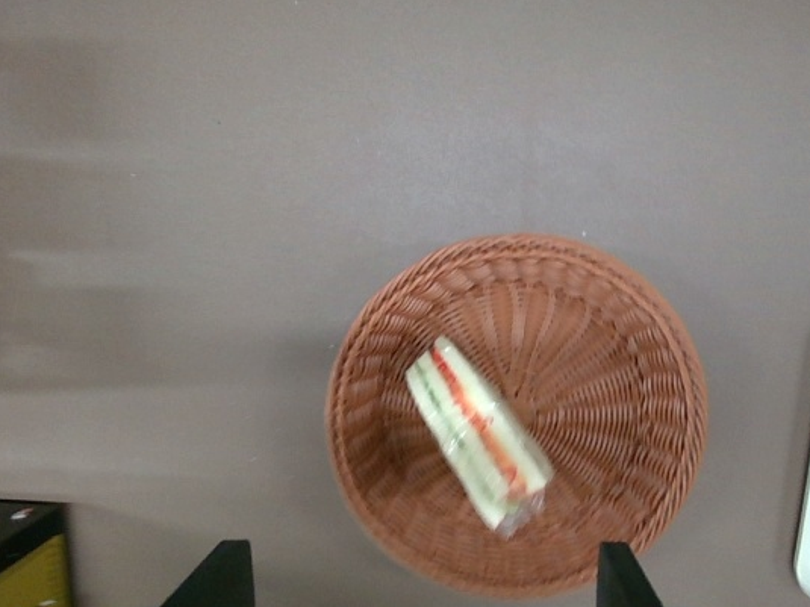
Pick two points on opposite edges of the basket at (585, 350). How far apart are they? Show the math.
Real size ≈ 29.2 cm
Edge pixels: (351, 508), (680, 321)
Apparent size = sqrt((680 - 351)^2 + (508 - 321)^2) = 378 px
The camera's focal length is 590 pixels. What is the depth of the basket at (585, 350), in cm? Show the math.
Distance from the camera = focal length * real size / apparent size = 590 * 29.2 / 378 = 45.6 cm
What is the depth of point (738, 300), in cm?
48.6
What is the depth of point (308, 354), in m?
0.497
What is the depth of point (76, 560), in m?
0.535
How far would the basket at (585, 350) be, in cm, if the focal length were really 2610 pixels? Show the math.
Distance from the camera = focal length * real size / apparent size = 2610 * 29.2 / 378 = 201.6 cm
